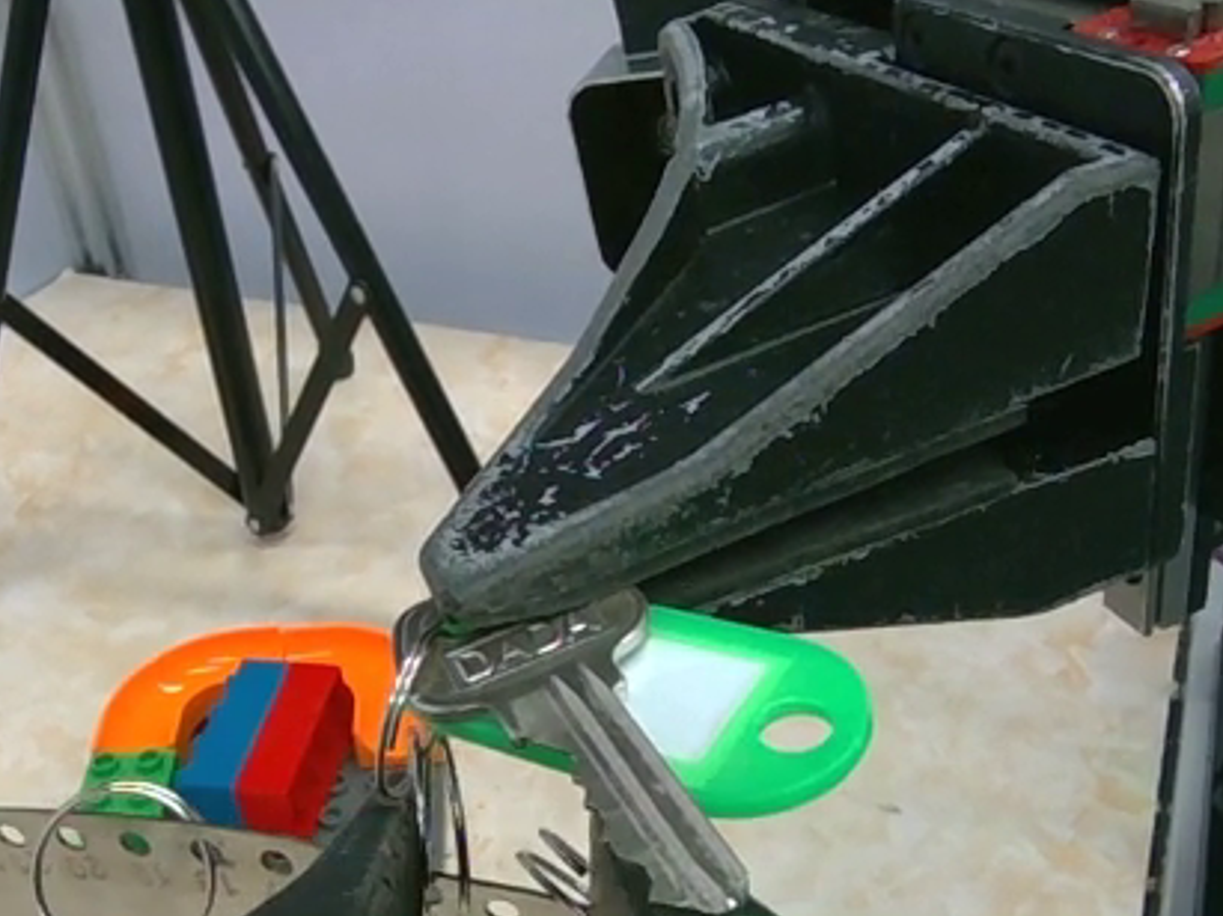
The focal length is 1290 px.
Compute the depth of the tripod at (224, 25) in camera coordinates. 16.5 inches
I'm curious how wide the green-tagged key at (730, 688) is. 0.8 inches
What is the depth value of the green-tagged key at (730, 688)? 4.5 inches
